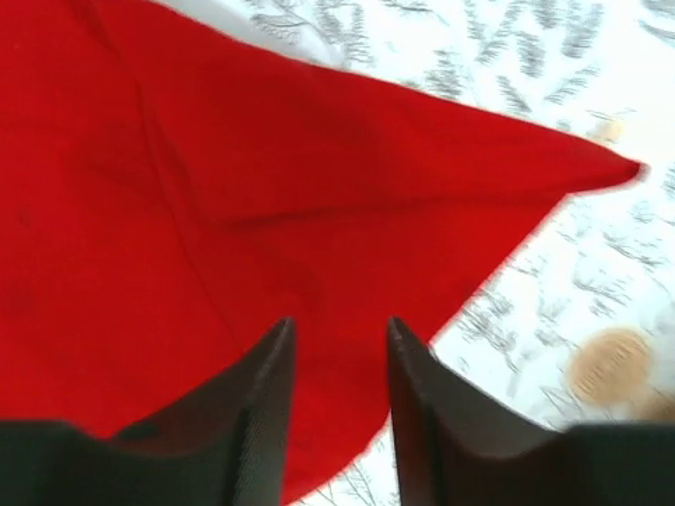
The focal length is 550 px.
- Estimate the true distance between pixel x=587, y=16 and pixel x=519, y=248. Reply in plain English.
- I'd say 8.9cm.
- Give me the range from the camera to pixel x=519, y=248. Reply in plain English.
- I'd say 22.2cm.
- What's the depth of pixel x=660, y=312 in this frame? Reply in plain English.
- 23.7cm.
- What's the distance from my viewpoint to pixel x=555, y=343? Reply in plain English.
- About 23.8cm from the camera.
